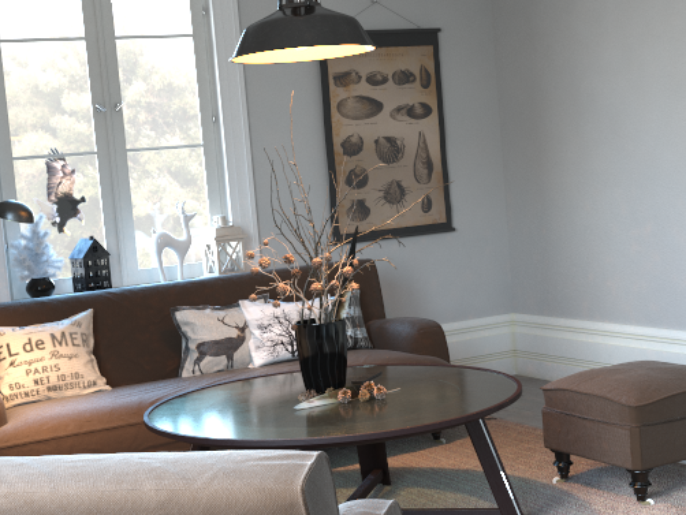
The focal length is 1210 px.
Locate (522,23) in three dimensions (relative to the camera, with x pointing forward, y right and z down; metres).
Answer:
(6.76, 0.99, -1.29)

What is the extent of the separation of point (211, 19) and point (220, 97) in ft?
1.31

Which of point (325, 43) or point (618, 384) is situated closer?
point (325, 43)

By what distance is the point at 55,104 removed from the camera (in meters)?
5.86

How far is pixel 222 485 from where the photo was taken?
77.1 inches

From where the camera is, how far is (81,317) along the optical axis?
5154mm

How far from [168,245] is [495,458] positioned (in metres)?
2.41

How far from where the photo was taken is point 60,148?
5.88 m

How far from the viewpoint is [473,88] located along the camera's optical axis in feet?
22.8

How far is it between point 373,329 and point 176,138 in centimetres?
142

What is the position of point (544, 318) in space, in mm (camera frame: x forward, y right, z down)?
(6839, 1132, 347)

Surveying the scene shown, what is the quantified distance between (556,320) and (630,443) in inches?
102

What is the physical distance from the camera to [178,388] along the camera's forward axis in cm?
491

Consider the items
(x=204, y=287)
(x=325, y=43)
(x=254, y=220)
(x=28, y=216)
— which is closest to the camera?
(x=325, y=43)

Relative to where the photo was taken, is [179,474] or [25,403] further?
[25,403]

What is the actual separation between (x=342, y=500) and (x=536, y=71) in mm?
3054

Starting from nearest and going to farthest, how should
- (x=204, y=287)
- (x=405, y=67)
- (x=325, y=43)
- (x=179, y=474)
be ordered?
(x=179, y=474) < (x=325, y=43) < (x=204, y=287) < (x=405, y=67)

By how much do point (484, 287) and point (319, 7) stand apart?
3276mm

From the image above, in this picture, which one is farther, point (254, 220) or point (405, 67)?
point (405, 67)

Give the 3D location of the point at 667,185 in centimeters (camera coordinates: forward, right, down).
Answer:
(590, 156, -35)

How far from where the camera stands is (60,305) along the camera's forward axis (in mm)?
5249

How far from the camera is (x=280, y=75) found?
6.37 metres

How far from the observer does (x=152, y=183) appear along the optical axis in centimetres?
610
